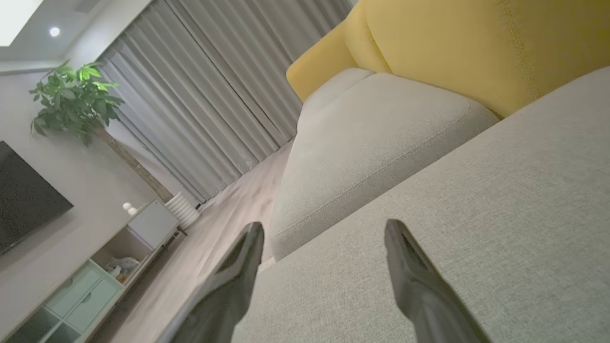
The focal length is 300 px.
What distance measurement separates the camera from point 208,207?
11.737 feet

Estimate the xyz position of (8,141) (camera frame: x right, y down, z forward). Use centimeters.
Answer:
(-239.6, -24.7, 249.7)

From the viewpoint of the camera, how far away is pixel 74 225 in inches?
99.70

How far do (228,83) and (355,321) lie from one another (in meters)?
3.66

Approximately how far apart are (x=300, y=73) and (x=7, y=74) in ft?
8.80

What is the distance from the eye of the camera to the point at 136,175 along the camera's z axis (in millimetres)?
3477

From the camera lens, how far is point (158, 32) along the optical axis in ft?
11.41

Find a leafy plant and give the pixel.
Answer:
(72,100)

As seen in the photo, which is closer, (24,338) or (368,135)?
(368,135)

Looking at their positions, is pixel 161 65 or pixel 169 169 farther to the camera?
pixel 169 169

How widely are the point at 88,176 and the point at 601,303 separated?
357.5 centimetres

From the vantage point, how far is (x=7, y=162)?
2.31 meters

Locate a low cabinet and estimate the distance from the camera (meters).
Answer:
(81, 292), 1.932 meters

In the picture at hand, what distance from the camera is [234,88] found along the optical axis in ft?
11.90

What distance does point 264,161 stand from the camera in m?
3.75

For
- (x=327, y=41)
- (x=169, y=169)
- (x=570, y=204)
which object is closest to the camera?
(x=570, y=204)

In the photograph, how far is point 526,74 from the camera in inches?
19.11

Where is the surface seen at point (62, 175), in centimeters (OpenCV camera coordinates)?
(-214.4, 4.0, 272.5)

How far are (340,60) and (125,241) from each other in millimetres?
2404
